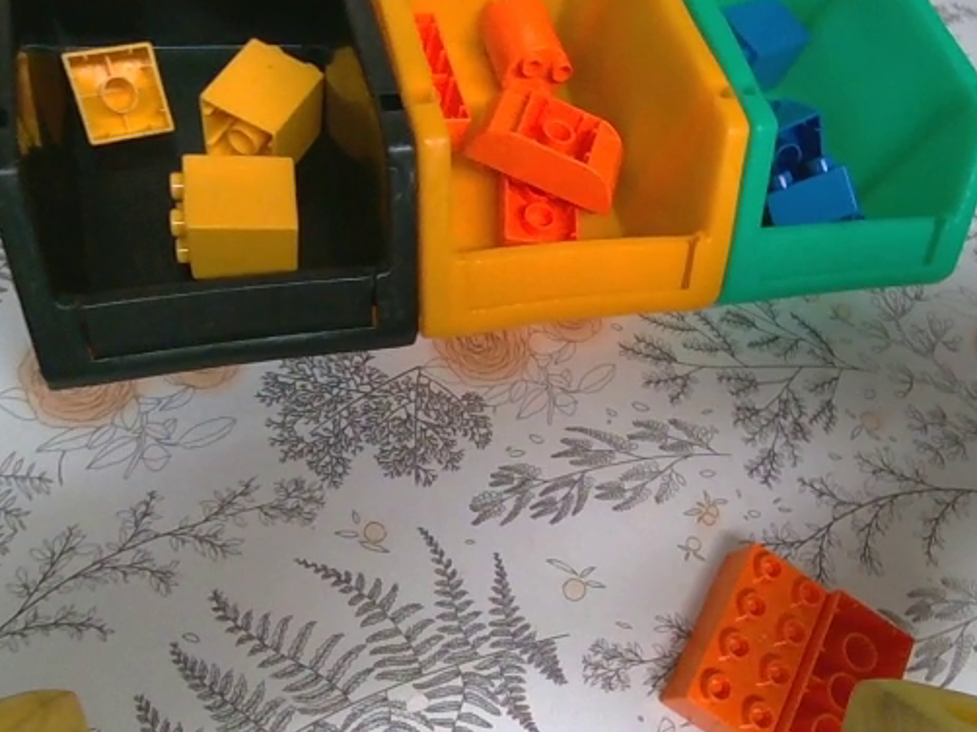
If the gripper moves right in the camera's view, relative to the blue lego @ (769, 34) is it heading toward it or away from it?
Answer:
toward it
If I slice the image with a vertical cut through the gripper, which piece, left or right, would contain the small blue brick @ (822, 199)?
Answer:
right
If each half of the frame held a separate inventory, which half's inventory, right or left, would be missing the blue lego @ (769, 34)?
Answer:
left
